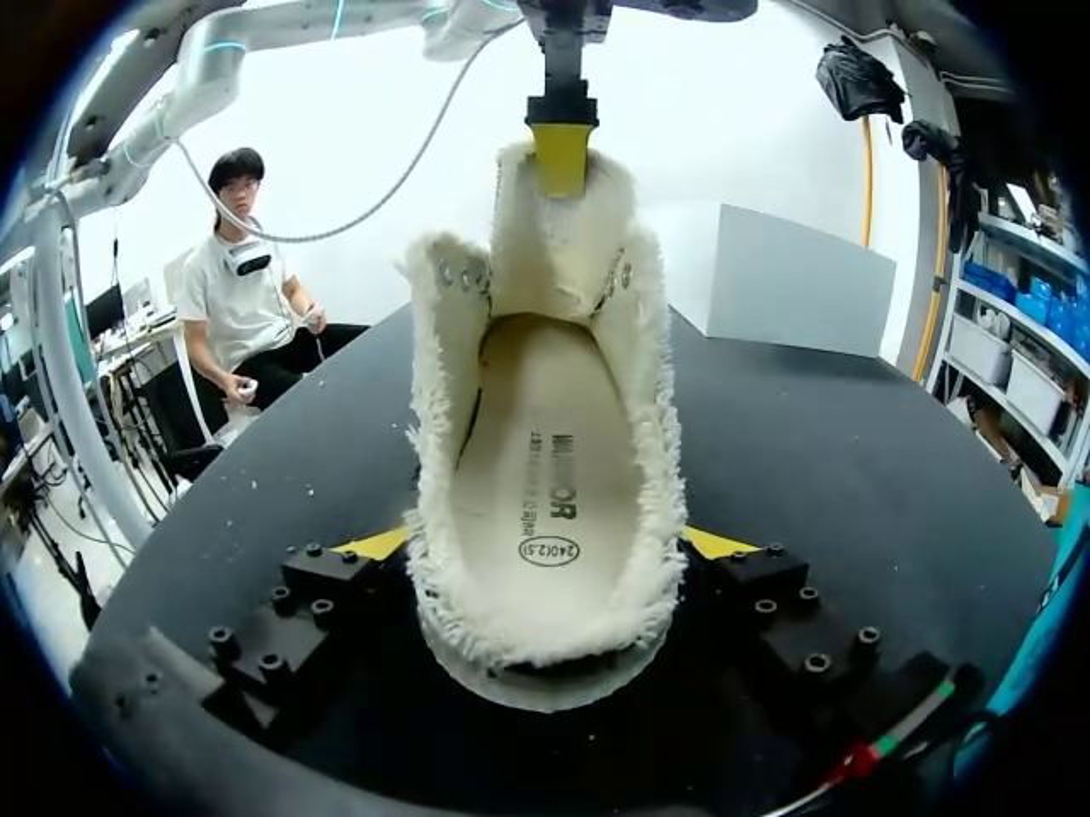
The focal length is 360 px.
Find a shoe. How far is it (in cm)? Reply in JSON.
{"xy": [547, 562], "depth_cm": 9.3}
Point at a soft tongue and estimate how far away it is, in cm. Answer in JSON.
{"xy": [554, 245], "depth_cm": 14.5}
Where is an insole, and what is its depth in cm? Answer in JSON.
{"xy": [547, 480], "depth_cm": 12.0}
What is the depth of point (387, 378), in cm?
25.0
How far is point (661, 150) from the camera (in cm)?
115.0
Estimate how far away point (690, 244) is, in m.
0.364
